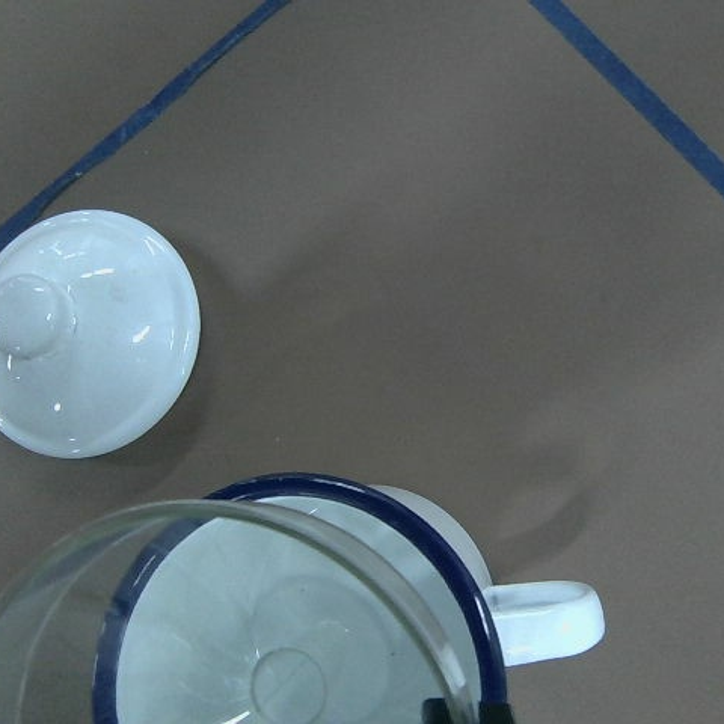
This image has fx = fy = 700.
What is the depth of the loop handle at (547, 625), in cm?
21.8
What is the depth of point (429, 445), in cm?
28.1
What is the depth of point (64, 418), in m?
0.284
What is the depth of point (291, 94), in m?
0.313
